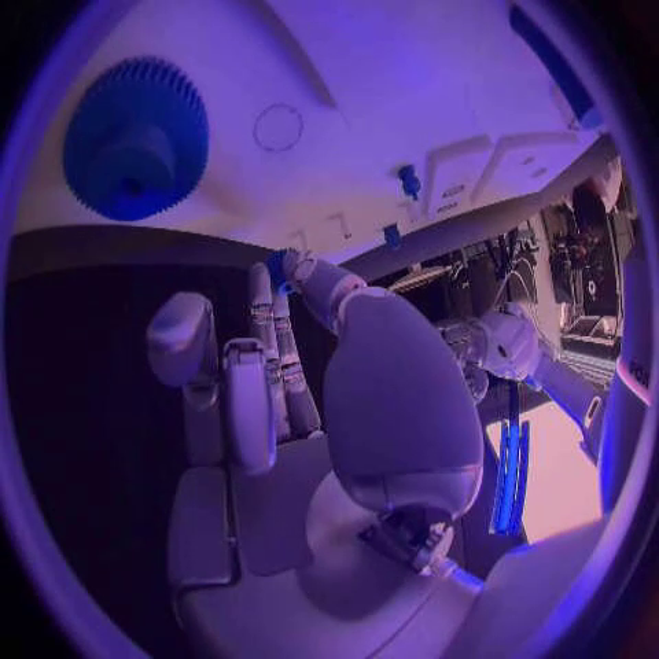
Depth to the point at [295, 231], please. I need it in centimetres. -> about 17.0 cm
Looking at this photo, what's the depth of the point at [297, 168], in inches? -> about 3.8 in
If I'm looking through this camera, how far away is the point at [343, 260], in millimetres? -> about 317 mm
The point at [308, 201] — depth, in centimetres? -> about 13.1 cm
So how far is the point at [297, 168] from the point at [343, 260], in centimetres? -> about 22.8 cm
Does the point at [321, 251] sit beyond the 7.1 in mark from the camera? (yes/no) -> yes
